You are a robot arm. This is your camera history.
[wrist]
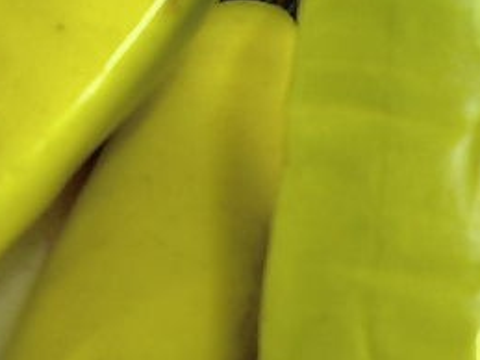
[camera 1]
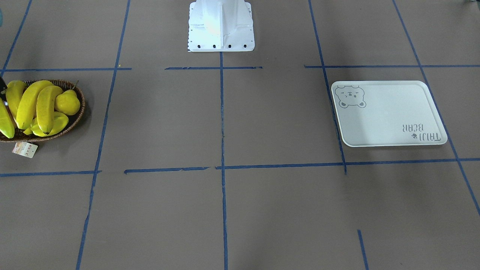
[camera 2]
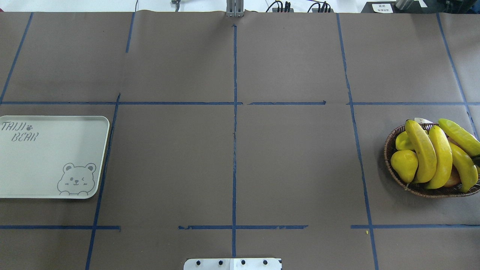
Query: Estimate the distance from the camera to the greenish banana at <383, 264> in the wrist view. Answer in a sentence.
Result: The greenish banana at <383, 264> in the wrist view lies at roughly 4.6 inches from the camera.
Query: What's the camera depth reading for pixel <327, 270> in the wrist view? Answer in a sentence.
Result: Pixel <327, 270> in the wrist view lies at roughly 4.7 inches from the camera.
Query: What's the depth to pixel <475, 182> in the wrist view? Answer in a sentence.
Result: Along the camera's viewing axis, pixel <475, 182> in the wrist view is 4.6 inches out.
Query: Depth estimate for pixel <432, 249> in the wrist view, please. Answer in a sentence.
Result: The distance from the camera to pixel <432, 249> in the wrist view is 4.5 inches.
